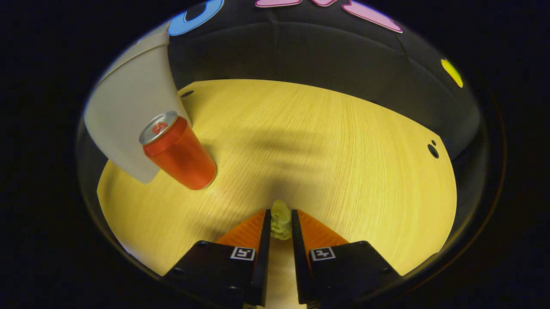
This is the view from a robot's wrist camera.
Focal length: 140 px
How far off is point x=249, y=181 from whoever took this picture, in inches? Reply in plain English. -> In this image, the depth of point x=249, y=181 is roughly 6.8 in.
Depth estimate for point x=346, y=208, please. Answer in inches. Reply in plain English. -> The depth of point x=346, y=208 is 5.7 in.
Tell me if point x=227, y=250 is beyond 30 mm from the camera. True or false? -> True.
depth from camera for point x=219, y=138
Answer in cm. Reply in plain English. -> The camera sees point x=219, y=138 at a depth of 22.2 cm.
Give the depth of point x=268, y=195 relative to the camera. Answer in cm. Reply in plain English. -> Seen from the camera, point x=268, y=195 lies at a depth of 16.0 cm.
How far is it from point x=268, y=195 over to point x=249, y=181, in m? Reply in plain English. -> A string stretched from point x=268, y=195 to point x=249, y=181 would measure 0.034 m.
